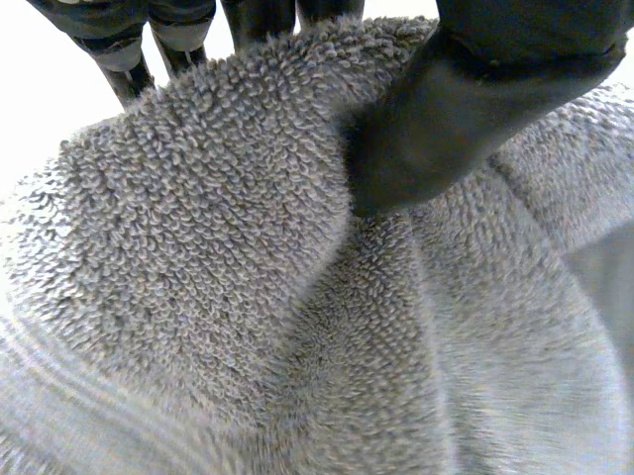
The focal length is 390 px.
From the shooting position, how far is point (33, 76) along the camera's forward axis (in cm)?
58.9

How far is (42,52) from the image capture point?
601mm

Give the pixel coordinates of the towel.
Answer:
[248,297]

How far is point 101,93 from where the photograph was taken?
623 millimetres

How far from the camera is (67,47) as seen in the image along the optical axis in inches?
24.26

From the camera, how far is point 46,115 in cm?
58.6

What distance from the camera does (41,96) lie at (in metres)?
0.59
